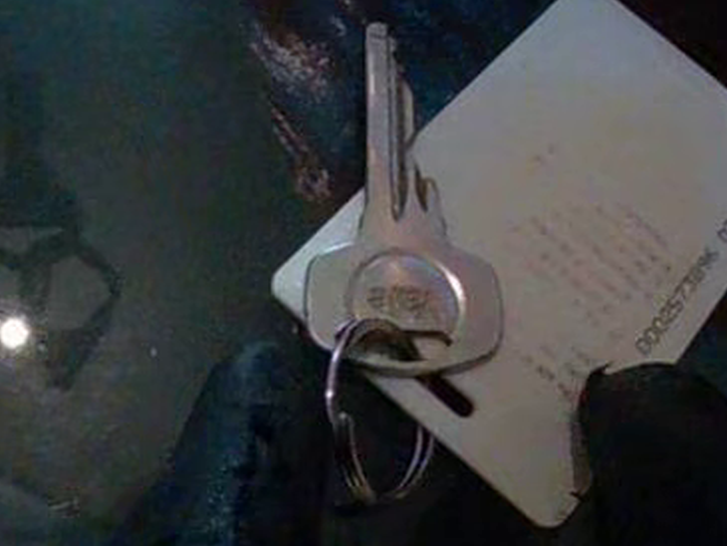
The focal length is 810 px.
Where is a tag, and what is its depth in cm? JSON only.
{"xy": [618, 186], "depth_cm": 12.8}
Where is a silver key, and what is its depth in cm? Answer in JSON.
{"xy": [401, 275], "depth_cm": 11.1}
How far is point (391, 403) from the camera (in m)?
0.11
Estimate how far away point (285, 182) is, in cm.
11.9
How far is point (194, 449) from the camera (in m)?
0.08
